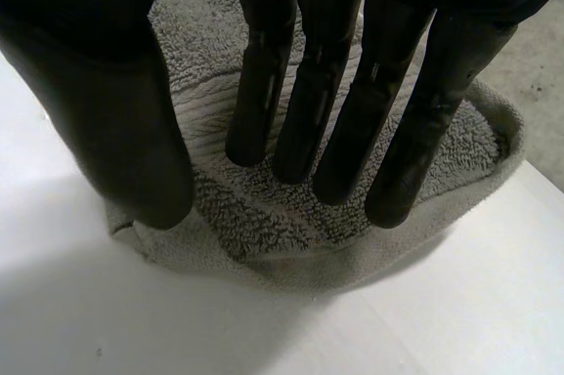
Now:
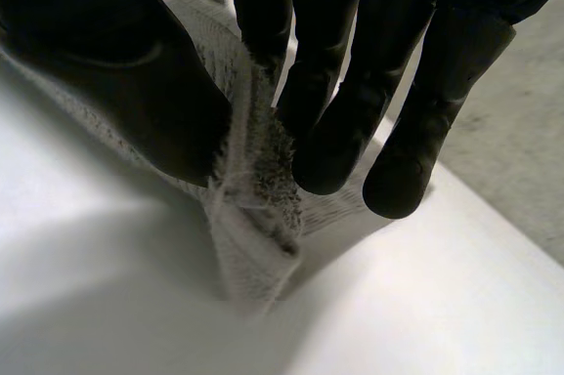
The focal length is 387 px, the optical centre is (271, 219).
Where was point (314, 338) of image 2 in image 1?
[402, 275]
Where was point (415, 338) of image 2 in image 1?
[482, 285]
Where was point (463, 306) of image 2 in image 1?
[522, 264]
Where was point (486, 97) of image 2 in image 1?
[553, 66]
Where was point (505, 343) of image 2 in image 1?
[559, 299]
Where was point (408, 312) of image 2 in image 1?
[474, 264]
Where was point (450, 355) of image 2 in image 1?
[510, 302]
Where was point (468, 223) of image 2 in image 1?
[525, 192]
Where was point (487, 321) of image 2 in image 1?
[543, 280]
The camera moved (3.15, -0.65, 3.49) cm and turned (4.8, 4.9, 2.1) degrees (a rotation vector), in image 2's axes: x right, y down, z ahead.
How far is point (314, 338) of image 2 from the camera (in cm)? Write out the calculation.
Match in image 1: (402, 275)
Lens distortion: small
Corrected for the turn = (402, 275) rotated by (-4.8, -4.9, -2.1) degrees = (370, 303)
Disparity in x = 370 - 314 = 56 px
Pixels from centre = 370 - 271 = 99 px
Depth = (focal length × move right - pixels from centre × move ahead) / disparity = (387 × 3.15 - 99 × 3.49) / 56 = (1219.05 - 345.51) / 56 = 873.54 / 56 = 15.6 cm
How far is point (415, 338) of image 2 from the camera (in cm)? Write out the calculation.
Match in image 1: (482, 285)
Lens distortion: small
Corrected for the turn = (482, 285) rotated by (-4.8, -4.9, -2.1) degrees = (447, 308)
Disparity in x = 447 - 415 = 32 px
Pixels from centre = 447 - 271 = 176 px
Depth = (focal length × move right - pixels from centre × move ahead) / disparity = (387 × 3.15 - 176 × 3.49) / 32 = (1219.05 - 614.24) / 32 = 604.81 / 32 = 18.9 cm
